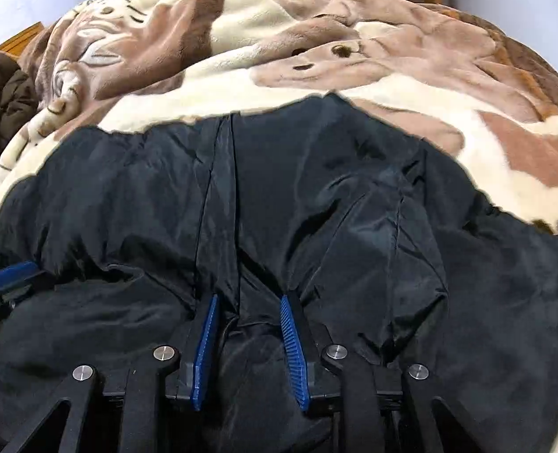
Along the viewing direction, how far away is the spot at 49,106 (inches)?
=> 14.5
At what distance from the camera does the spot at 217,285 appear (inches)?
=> 4.7
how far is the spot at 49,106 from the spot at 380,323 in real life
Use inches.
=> 25.2
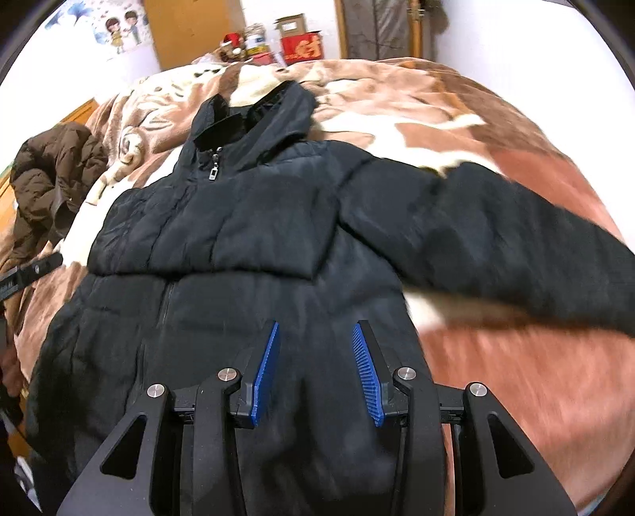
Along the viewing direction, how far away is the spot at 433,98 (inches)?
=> 17.7
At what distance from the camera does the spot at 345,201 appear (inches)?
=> 9.8
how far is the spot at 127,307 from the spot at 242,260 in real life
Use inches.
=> 6.6
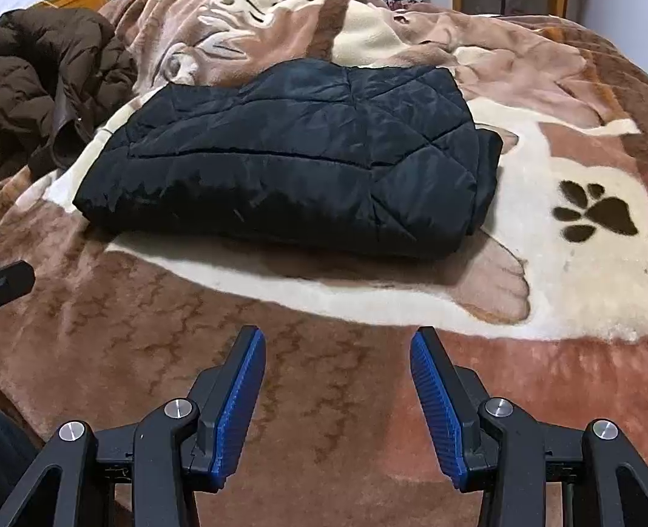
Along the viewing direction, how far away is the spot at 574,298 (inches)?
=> 12.3
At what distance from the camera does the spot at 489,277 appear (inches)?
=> 13.8
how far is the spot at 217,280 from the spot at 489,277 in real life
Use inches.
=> 11.2
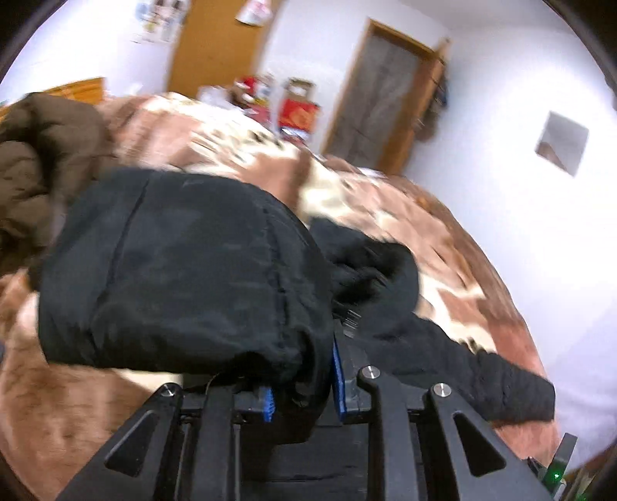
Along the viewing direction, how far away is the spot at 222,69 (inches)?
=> 56.8
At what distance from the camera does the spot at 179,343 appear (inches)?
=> 2.5
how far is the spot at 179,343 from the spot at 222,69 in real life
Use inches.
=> 90.9
